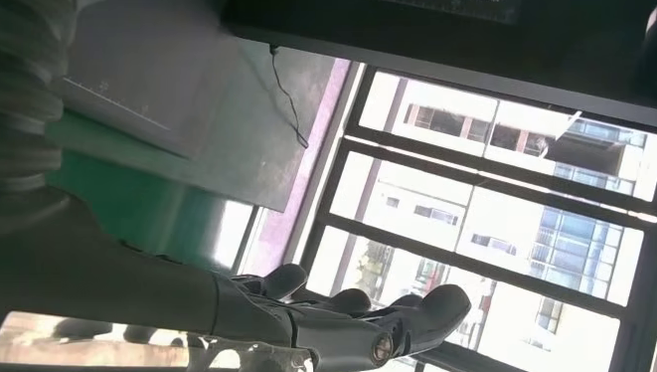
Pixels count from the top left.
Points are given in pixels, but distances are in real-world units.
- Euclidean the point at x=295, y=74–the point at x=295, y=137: 0.3 feet
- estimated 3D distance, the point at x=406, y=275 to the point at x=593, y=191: 2.5 feet
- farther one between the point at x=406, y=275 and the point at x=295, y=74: the point at x=406, y=275
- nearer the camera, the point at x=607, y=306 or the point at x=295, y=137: the point at x=295, y=137
